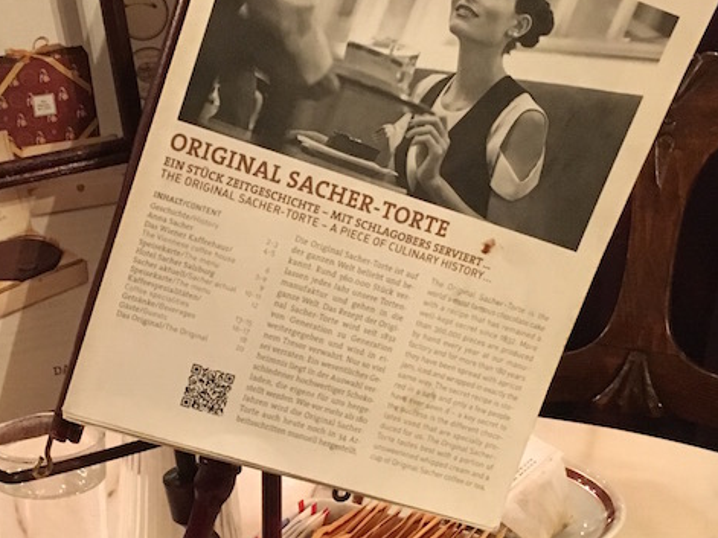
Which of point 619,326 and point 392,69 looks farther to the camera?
point 619,326

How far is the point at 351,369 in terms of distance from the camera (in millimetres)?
565

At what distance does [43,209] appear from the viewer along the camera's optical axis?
0.62m

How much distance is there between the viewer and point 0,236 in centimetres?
61

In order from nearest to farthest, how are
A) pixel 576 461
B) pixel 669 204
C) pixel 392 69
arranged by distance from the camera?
pixel 392 69 → pixel 576 461 → pixel 669 204

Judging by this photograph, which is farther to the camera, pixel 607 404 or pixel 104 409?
pixel 607 404

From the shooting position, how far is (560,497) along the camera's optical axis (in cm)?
85

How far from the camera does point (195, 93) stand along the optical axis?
1.78ft

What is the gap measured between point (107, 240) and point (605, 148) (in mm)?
215

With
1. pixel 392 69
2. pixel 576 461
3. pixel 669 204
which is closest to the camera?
pixel 392 69

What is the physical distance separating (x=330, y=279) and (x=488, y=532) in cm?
25

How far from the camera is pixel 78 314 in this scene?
634mm

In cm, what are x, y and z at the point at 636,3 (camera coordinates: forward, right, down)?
(56, 11, -11)

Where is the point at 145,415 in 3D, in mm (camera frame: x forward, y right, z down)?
(559, -91, 62)

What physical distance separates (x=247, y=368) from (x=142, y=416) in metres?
0.05

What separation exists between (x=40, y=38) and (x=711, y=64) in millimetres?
763

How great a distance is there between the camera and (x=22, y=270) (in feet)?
2.03

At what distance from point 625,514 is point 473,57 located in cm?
42

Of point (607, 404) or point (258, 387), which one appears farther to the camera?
point (607, 404)

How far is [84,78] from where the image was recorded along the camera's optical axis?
606mm

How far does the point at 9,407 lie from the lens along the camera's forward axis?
0.64m

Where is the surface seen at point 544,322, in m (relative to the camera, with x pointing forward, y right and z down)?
(0.58, 0.08, 0.02)

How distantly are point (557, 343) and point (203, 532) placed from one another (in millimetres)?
183
